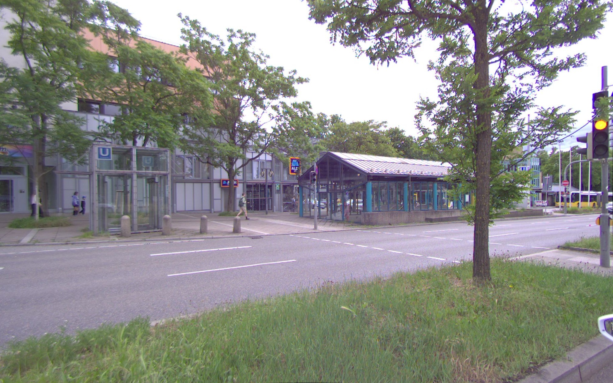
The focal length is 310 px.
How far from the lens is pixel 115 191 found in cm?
2078

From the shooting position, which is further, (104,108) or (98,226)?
(104,108)

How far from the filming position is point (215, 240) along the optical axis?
1155cm

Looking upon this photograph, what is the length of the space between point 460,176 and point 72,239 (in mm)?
12595

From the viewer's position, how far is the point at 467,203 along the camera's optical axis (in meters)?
4.70

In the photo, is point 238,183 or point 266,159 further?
point 266,159

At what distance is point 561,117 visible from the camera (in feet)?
14.5

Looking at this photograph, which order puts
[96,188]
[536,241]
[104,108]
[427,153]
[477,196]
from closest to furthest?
[477,196]
[427,153]
[536,241]
[96,188]
[104,108]

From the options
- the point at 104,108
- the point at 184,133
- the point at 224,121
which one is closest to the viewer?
the point at 224,121

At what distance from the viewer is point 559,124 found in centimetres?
406

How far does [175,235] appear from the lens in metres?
12.5

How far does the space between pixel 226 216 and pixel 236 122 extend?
6.93 m

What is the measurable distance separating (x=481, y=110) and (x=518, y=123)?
48.7 inches

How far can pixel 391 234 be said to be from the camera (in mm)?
12914

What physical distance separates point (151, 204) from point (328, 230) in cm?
837

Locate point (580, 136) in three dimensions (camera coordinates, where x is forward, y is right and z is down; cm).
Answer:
(710, 614, -125)

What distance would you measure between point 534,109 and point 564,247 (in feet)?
21.2

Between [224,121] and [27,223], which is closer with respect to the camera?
[27,223]

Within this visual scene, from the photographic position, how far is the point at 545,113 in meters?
4.25

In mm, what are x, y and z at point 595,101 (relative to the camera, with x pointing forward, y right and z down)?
(3803, 3469, -1072)

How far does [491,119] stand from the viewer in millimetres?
5242

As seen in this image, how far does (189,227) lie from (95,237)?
12.4 feet

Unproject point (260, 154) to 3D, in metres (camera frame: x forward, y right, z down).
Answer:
(32.69, -5.00, -3.93)
